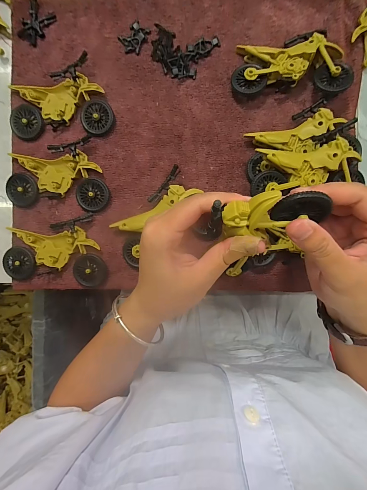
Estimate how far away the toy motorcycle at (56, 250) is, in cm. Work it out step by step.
Opposite edges: (3, 268), (99, 246)
Physical size ≈ 11.3 cm
Apparent size = √((99 - 3)² + (268 - 246)²) = 98 px
Focal length ≈ 250 px
Depth = focal length × physical size / apparent size = 250 × 11.3 / 98 = 28.8 cm
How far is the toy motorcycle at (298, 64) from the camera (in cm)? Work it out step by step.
Opposite edges: (233, 73), (349, 69)
Physical size ≈ 12.2 cm
Apparent size = √((349 - 233)² + (73 - 69)²) = 116 px
Depth = focal length × physical size / apparent size = 250 × 12.2 / 116 = 26.3 cm
